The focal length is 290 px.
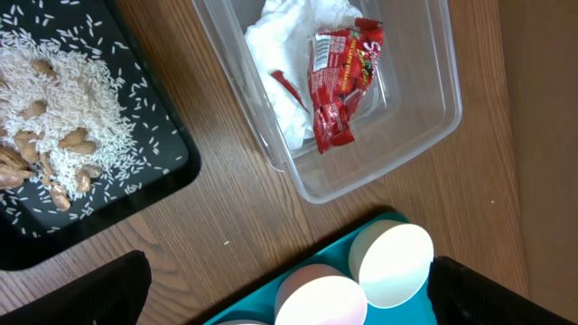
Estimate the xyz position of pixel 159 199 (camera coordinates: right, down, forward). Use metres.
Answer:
(-0.130, 0.035, 0.292)

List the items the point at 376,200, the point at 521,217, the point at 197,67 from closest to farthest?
the point at 197,67 < the point at 376,200 < the point at 521,217

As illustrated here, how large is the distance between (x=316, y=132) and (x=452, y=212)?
0.302 metres

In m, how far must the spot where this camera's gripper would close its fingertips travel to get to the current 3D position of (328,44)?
0.225

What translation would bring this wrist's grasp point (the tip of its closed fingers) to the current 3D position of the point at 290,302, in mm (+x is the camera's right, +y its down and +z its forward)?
(1, 121, 230)

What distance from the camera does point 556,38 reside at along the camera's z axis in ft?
1.213

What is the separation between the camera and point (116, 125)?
0.890 ft

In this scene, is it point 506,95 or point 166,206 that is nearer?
point 166,206

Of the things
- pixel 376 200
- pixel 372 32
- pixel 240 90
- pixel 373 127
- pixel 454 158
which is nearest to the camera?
pixel 372 32

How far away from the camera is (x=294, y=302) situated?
0.327 m

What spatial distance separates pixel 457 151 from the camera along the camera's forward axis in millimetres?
442

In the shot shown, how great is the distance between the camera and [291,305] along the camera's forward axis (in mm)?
327

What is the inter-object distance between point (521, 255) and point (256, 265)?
20.94 inches

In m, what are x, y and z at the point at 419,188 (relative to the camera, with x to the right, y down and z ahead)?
(0.190, 0.036, 0.431)

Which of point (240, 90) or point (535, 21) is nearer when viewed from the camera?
point (240, 90)

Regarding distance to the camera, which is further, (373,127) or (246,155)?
(373,127)

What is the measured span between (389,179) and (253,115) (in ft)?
0.696

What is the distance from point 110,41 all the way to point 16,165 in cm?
13.2

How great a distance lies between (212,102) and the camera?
11.87 inches

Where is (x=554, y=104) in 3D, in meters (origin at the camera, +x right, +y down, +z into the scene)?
(0.368, -0.083, 0.403)

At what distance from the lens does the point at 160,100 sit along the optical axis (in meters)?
0.282

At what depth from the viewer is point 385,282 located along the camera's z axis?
1.259 ft

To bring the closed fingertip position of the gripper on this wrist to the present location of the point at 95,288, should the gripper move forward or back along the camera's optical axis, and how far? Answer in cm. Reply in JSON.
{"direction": "back", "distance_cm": 2.6}

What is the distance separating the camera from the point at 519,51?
16.29 inches

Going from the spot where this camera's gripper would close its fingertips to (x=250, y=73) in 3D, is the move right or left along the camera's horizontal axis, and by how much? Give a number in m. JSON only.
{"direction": "left", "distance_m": 0.028}

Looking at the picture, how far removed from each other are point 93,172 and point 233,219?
0.147 metres

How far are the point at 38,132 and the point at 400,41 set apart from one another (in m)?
0.358
